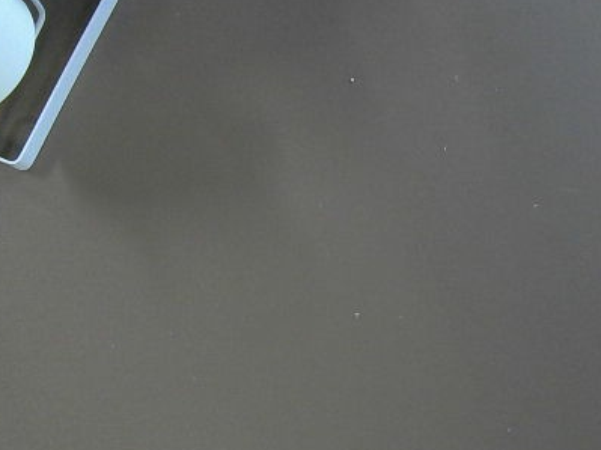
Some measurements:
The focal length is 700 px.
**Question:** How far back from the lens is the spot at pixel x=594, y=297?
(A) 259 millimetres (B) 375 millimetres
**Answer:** B

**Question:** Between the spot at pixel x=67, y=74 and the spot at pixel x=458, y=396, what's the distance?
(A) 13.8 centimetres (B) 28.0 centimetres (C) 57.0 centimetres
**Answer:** B

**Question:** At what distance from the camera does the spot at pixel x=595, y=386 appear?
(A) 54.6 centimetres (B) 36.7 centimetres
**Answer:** B

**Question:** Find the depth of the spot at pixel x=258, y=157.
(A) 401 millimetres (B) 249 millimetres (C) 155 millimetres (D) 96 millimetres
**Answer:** A

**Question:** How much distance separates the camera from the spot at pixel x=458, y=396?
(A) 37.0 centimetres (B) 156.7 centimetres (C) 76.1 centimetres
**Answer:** A

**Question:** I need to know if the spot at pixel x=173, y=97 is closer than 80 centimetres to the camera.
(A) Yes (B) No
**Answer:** A

